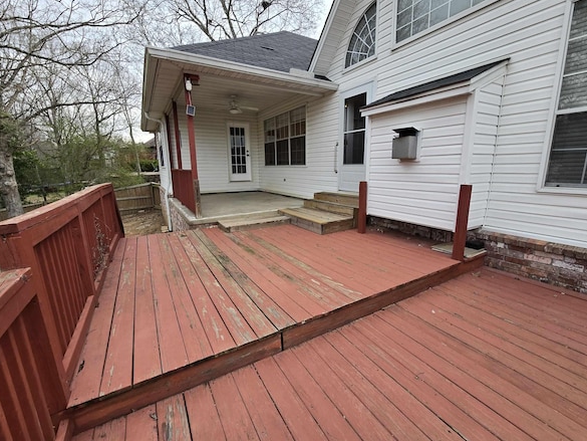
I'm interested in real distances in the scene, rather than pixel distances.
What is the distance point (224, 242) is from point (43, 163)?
10.8 metres

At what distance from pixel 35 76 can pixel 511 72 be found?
483 inches

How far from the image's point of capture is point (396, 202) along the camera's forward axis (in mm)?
3694

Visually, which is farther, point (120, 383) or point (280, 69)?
point (280, 69)

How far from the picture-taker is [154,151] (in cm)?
2754

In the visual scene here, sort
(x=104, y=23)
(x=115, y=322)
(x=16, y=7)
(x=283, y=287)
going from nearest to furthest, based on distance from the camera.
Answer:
(x=115, y=322)
(x=283, y=287)
(x=16, y=7)
(x=104, y=23)

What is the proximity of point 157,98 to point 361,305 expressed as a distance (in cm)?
631

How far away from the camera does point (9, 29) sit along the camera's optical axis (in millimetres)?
7324

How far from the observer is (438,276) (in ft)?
9.12

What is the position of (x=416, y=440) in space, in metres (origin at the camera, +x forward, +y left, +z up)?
(1.25, -0.57, -1.01)

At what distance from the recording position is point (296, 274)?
2.72 meters

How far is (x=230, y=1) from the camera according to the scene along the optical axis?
44.7 feet

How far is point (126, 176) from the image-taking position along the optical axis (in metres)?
14.4

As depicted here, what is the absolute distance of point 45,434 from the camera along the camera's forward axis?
1.14 metres

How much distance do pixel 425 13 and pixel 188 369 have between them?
5.09 meters

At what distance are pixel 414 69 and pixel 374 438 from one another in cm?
453

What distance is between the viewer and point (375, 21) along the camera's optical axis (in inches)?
181

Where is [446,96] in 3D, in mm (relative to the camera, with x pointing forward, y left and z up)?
(2899, -1667, 1350)

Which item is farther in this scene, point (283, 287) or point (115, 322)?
point (283, 287)

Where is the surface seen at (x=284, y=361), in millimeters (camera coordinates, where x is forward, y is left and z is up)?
(1773, 56, -909)

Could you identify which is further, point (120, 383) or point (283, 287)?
point (283, 287)

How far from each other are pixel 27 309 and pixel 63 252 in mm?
685

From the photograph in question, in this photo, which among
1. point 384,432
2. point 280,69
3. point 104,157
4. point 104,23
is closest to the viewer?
point 384,432
